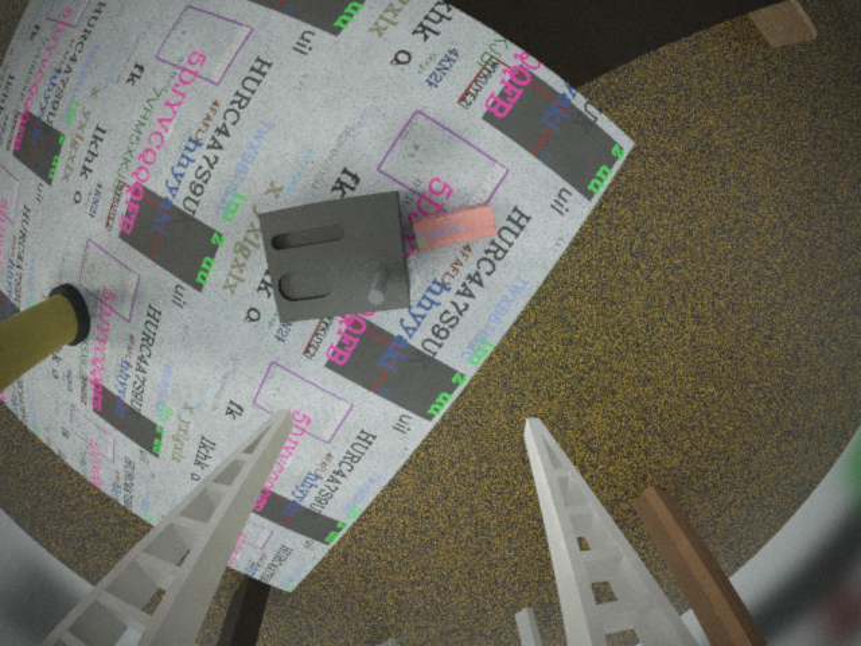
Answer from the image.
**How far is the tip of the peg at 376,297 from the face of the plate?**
About 60 millimeters.

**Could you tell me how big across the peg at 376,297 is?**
About 10 millimeters.

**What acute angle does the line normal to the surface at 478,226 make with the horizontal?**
About 90 deg.

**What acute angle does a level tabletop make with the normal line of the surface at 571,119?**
About 90 deg.

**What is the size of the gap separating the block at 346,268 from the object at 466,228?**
About 9 millimeters.

